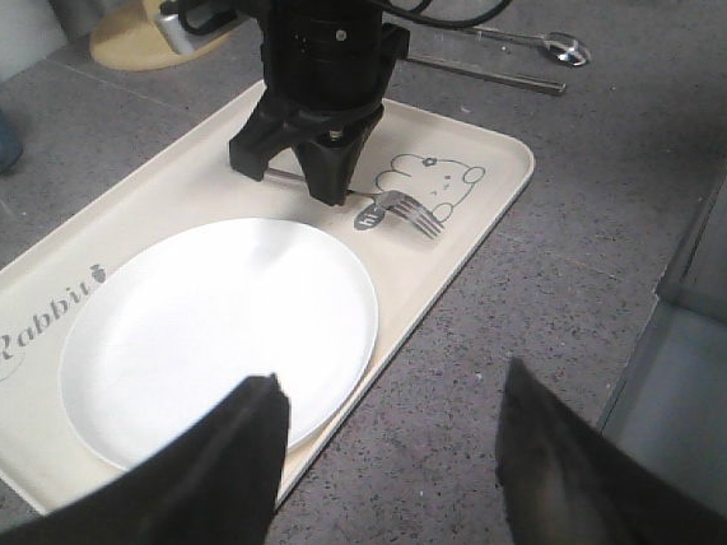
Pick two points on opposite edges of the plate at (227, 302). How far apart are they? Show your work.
Actual size ≈ 18.1 cm
Edge pixels: (61, 358), (377, 320)
Apparent size = √((377 - 61)² + (358 - 320)²) = 318 px
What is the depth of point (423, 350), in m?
0.368
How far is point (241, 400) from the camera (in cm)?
10.6
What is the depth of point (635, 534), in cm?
7.1
